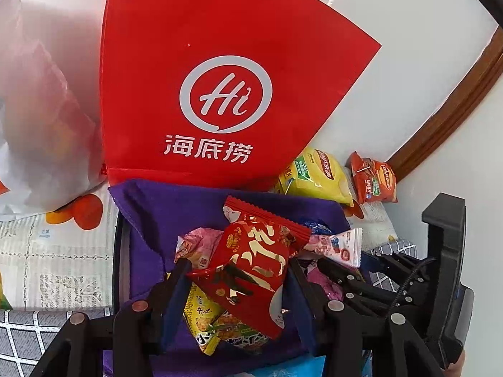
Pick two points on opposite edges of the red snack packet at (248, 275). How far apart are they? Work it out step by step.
Physical size ≈ 6.0 cm
Opposite edges: (230, 312), (278, 216)
Size in the image = √((278 - 230)² + (312 - 216)²) = 107 px
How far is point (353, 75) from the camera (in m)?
0.164
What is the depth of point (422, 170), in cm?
46.6
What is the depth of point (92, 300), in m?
0.179
